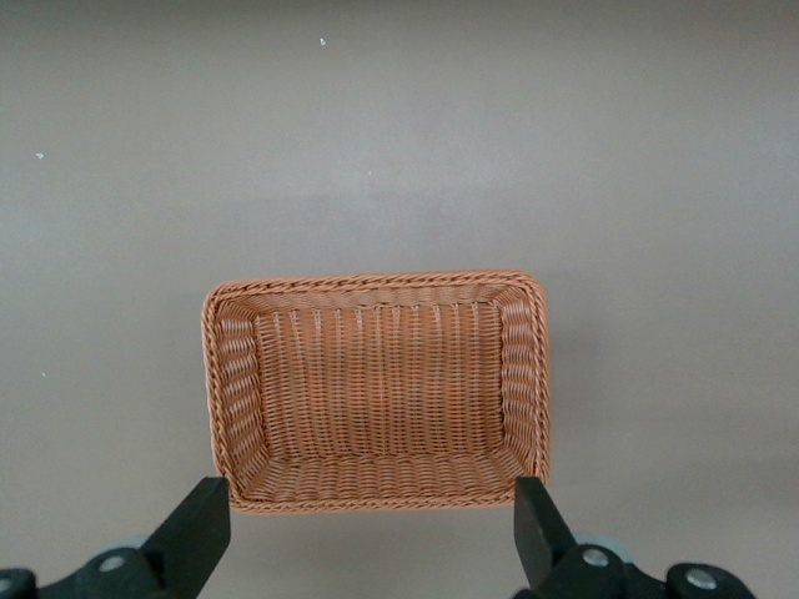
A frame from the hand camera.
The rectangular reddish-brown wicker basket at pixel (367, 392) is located 38.4 cm from the end effector's fingertips.
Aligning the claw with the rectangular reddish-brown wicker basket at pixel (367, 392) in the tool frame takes 3.1 cm left and 7.0 cm down.
